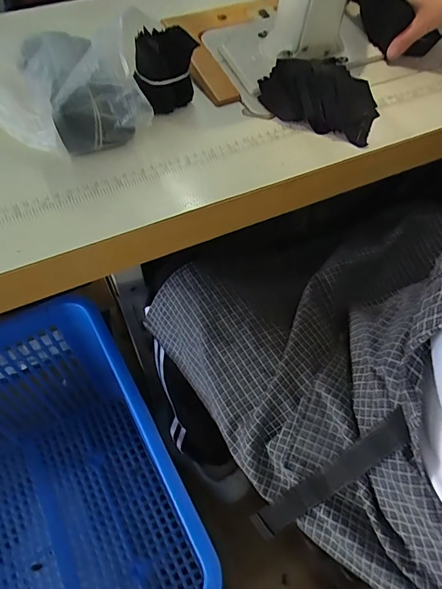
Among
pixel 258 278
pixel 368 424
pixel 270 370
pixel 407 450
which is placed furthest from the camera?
pixel 258 278

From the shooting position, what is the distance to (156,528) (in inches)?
26.40

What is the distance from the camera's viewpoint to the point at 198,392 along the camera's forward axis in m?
0.500

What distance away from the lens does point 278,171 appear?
435 mm

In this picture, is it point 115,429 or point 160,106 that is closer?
point 160,106

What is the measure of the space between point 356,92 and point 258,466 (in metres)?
0.426

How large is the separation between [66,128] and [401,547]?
48.1cm

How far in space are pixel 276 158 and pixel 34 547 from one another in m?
0.687

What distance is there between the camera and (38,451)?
0.747 meters

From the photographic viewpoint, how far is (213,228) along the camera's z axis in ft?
1.406

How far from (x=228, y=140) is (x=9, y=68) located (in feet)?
0.834

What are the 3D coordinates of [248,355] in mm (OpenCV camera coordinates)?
(30, 66, 455)

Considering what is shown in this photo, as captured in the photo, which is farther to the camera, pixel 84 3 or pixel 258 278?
pixel 84 3

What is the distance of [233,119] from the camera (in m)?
0.496

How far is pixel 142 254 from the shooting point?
41.0 cm

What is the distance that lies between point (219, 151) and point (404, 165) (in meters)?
0.222

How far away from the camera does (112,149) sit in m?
0.458

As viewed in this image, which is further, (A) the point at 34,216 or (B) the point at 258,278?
(B) the point at 258,278

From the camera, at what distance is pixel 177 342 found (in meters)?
0.518

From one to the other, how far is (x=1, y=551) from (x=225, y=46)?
81.9cm

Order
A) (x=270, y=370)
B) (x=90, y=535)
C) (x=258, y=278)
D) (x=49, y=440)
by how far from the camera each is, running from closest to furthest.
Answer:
1. (x=270, y=370)
2. (x=258, y=278)
3. (x=90, y=535)
4. (x=49, y=440)

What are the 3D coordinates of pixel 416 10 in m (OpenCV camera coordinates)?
(0.239, -0.347, 0.513)

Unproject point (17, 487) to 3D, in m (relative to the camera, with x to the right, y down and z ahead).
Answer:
(-0.344, 0.326, 0.710)
